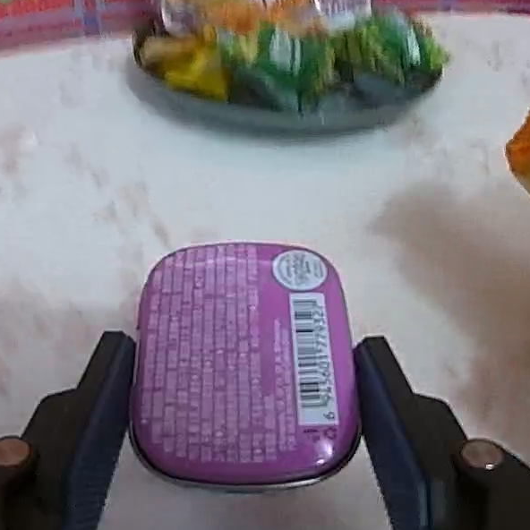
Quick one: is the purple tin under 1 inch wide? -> no
